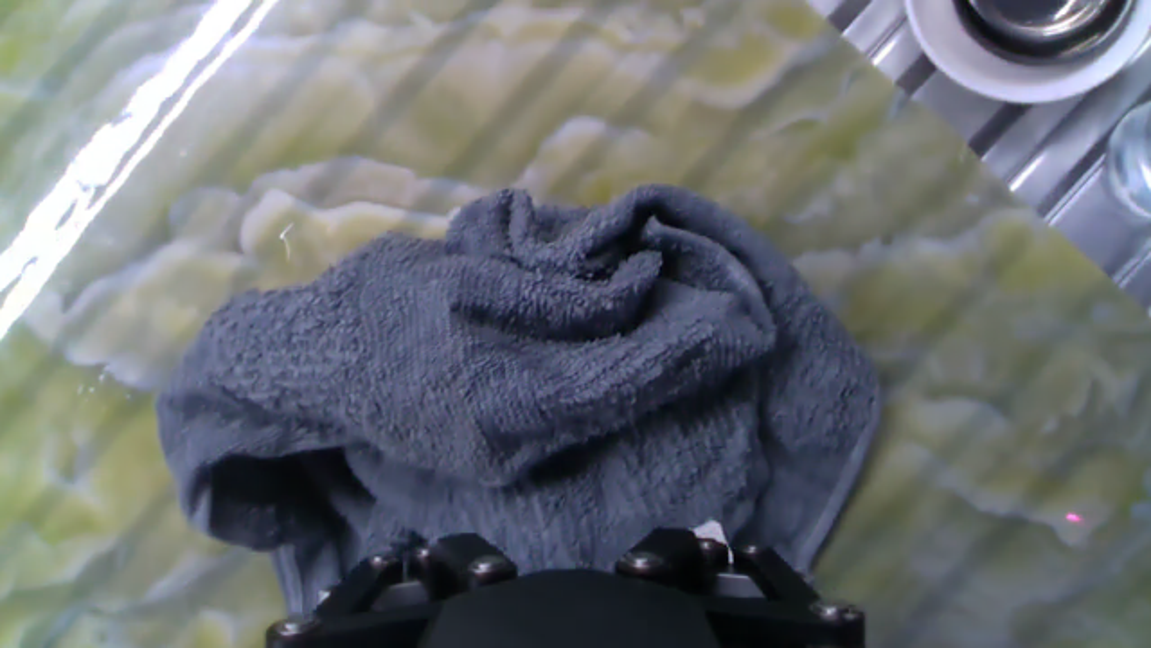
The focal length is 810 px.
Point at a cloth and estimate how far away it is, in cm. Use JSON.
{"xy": [558, 380], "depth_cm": 26.7}
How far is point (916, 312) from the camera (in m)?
0.350
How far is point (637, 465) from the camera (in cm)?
30.6
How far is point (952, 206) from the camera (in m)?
0.348
